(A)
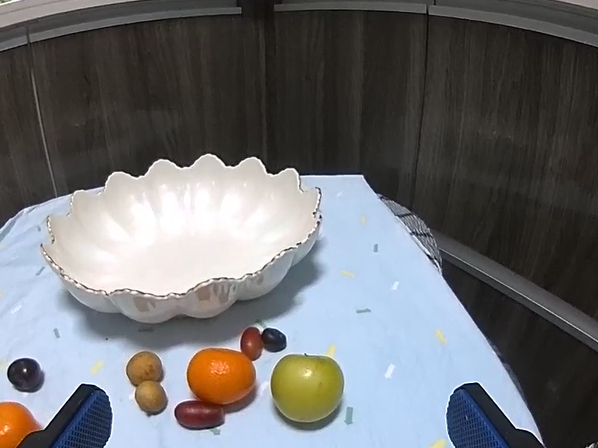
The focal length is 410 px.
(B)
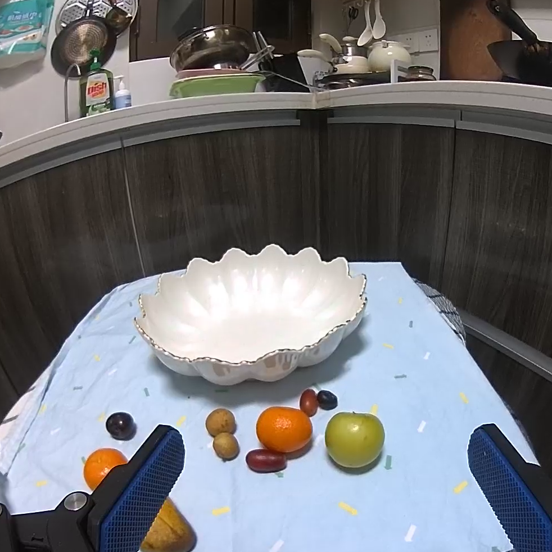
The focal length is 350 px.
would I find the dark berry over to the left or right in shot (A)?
Left.
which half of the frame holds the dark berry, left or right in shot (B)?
Left.
